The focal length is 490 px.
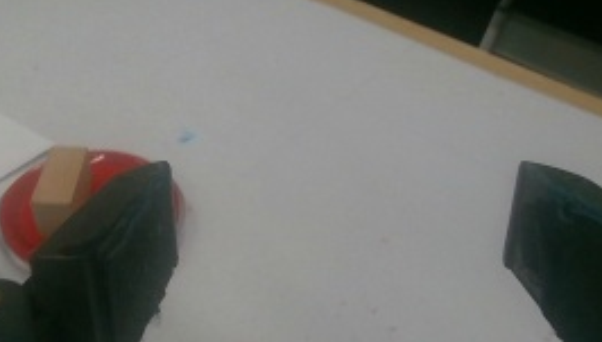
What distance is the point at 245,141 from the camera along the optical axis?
0.991 feet

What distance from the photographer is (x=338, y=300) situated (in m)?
0.22

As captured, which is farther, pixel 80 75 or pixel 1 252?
pixel 80 75

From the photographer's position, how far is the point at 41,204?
18.8cm

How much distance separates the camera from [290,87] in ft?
1.19

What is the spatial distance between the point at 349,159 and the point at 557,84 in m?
0.30

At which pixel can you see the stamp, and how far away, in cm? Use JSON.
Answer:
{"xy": [62, 189], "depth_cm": 19.4}

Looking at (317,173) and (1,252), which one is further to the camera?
(317,173)

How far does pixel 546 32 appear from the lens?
1.56 meters

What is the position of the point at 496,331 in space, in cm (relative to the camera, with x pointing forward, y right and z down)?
(22.5, 9.0, 7.4)

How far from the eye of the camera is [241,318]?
0.21 m

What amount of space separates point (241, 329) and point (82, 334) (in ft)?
0.47

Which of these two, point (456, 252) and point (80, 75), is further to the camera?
point (80, 75)

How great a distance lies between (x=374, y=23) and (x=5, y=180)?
36.4 cm

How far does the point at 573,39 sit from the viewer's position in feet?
4.99

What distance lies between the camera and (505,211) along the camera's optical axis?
296 mm

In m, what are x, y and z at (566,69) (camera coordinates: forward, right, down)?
(1.575, 0.854, -0.327)

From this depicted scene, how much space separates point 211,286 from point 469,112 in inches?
10.18
